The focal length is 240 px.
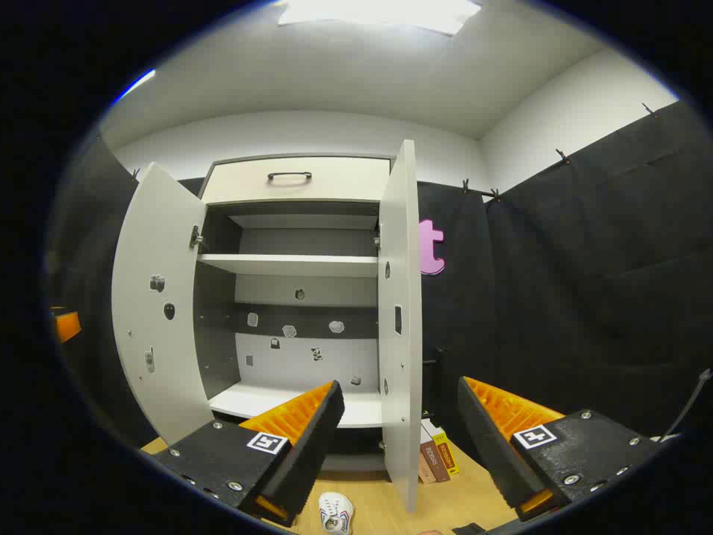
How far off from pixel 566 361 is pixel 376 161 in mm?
1042

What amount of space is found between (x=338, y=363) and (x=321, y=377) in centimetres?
8.7

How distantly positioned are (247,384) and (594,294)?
1302mm

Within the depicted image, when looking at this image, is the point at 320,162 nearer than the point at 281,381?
Yes

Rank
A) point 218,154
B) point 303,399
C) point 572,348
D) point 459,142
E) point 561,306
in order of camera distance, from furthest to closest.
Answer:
point 459,142 → point 218,154 → point 561,306 → point 572,348 → point 303,399

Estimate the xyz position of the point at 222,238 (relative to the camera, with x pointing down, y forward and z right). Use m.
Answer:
(-0.105, 0.674, -0.439)

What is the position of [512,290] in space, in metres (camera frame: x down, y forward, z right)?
(0.122, 0.947, 0.737)

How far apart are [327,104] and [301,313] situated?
6.663 ft

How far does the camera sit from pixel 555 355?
2.030 ft

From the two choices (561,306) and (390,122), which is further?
(390,122)

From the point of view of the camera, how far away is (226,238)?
70.0cm

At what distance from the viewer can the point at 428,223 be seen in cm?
105.8

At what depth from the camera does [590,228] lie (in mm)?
531

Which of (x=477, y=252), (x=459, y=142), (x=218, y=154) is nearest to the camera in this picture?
(x=477, y=252)

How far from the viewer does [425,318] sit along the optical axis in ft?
3.125

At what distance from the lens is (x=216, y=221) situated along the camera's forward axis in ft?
2.046

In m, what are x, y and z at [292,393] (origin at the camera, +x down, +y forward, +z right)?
(0.472, 0.673, -0.232)

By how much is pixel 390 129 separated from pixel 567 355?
7.175 feet

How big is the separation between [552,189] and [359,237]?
2.911 ft

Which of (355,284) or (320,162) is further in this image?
(355,284)

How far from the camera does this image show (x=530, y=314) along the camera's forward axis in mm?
805

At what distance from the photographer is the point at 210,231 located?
23.52 inches

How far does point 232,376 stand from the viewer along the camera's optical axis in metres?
0.667
